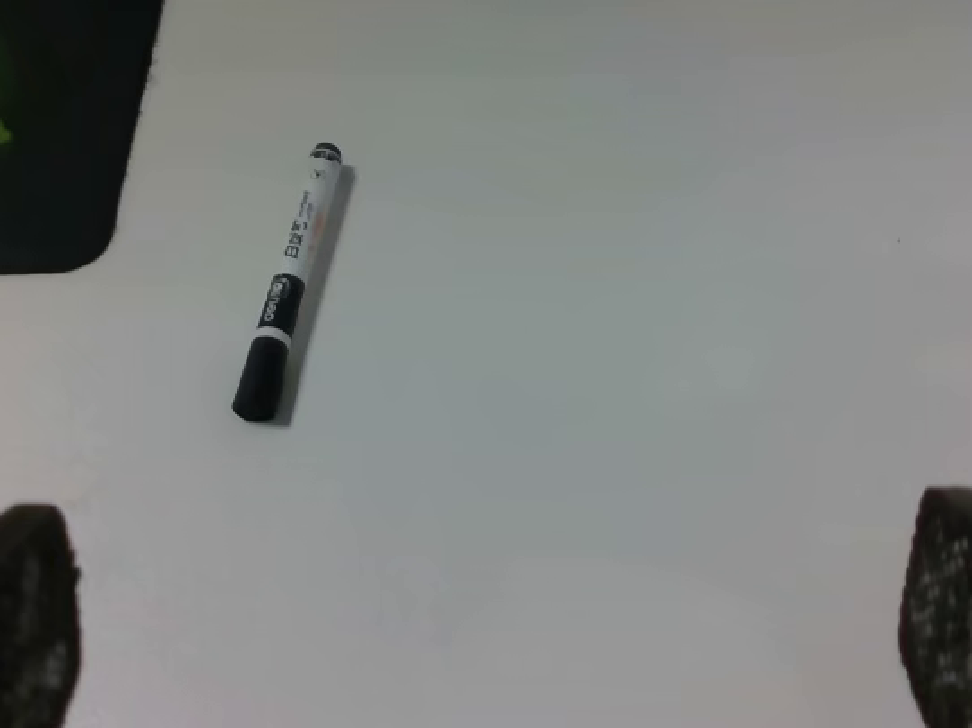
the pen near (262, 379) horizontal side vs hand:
left
